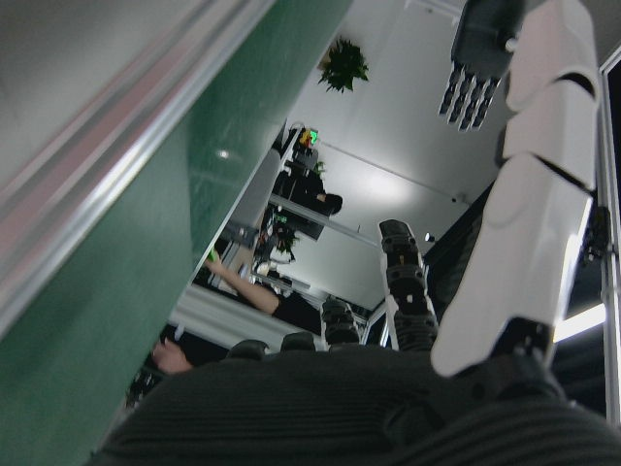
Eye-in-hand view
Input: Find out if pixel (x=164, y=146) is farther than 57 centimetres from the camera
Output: Nope
